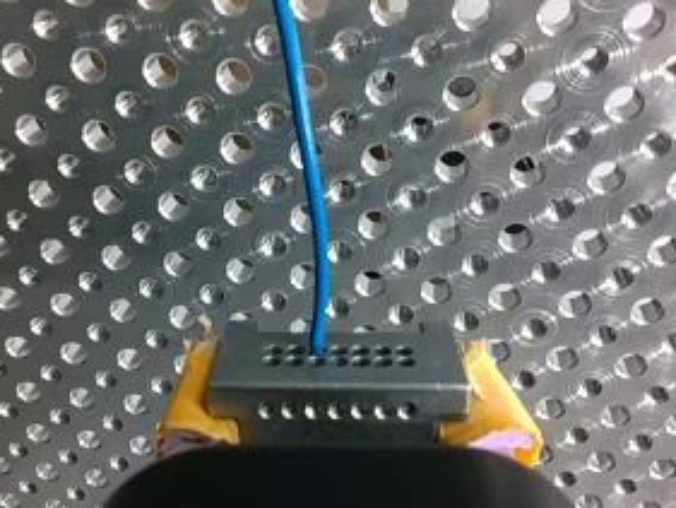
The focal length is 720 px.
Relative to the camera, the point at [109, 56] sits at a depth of 7.7in.
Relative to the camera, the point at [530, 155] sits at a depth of 7.6in.
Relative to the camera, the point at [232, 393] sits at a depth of 4.5in.
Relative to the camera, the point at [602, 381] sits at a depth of 8.9in.
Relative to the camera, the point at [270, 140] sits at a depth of 7.9in.
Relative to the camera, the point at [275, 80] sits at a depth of 7.6in.
